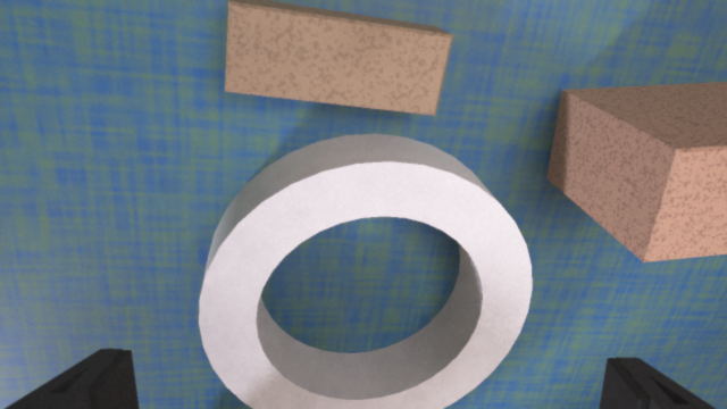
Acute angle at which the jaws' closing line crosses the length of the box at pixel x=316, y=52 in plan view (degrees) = 9
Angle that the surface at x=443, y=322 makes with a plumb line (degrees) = 0
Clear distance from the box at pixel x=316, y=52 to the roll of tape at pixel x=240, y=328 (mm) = 13
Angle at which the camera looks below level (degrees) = 61
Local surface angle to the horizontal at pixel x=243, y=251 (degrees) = 0
